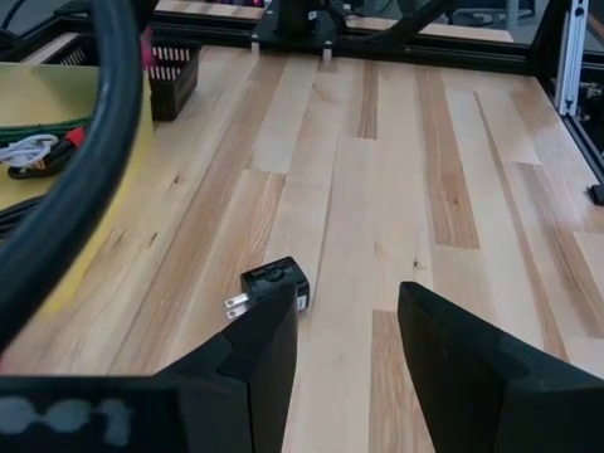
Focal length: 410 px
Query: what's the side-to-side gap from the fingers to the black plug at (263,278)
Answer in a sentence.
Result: The side offset from the fingertips to the black plug at (263,278) works out to 1.8 inches left.
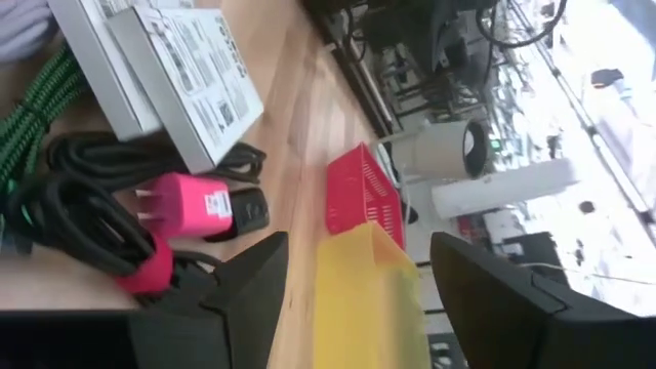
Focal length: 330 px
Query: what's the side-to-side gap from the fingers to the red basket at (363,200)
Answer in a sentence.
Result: The side offset from the fingertips to the red basket works out to 1.1 inches right.
